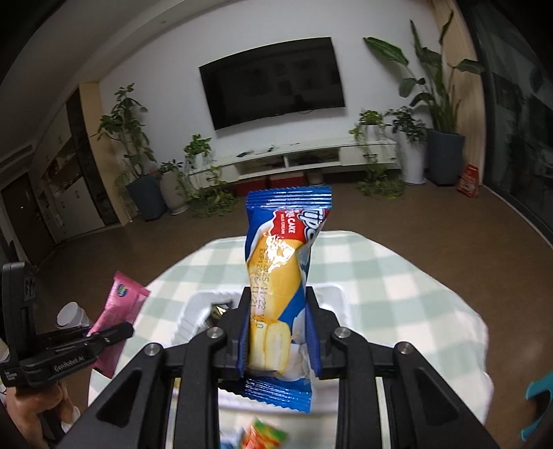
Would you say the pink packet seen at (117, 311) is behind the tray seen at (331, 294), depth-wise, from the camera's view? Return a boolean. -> false
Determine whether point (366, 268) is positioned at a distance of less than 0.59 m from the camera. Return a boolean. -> true
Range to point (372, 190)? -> about 1.73 m
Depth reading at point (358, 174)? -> about 2.10 m
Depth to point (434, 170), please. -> about 1.56 m
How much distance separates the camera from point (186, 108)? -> about 1.87 m
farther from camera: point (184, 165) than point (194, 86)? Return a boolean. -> true
